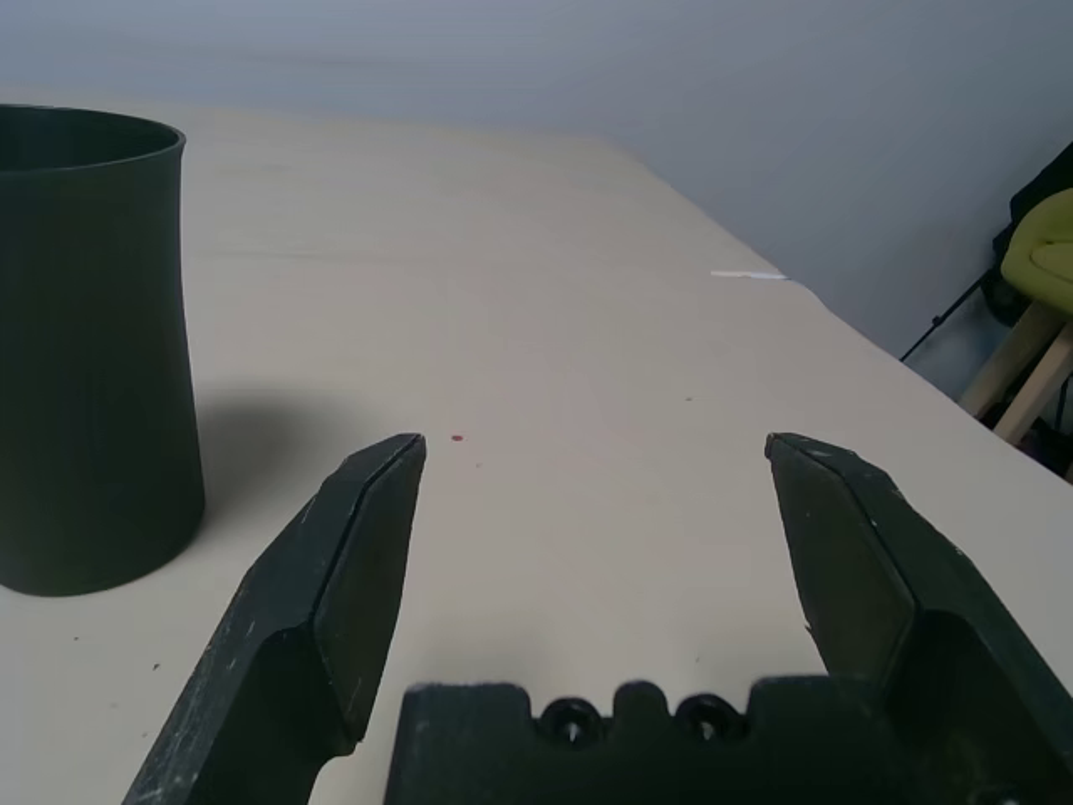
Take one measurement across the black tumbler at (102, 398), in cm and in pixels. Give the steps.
Actual size ≈ 13.1 cm
Edges: (102, 113), (102, 587)
Apparent size = 587 - 113 = 474 px
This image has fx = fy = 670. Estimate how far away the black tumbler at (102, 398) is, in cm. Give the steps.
Distance = focal length * actual size / apparent size = 670 * 13.1 / 474 = 18.5 cm
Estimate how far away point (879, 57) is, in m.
1.203
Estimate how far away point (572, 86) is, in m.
1.137
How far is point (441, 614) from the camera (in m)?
0.188
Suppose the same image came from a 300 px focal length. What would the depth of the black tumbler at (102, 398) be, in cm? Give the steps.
Distance = focal length * actual size / apparent size = 300 * 13.1 / 474 = 8.3 cm
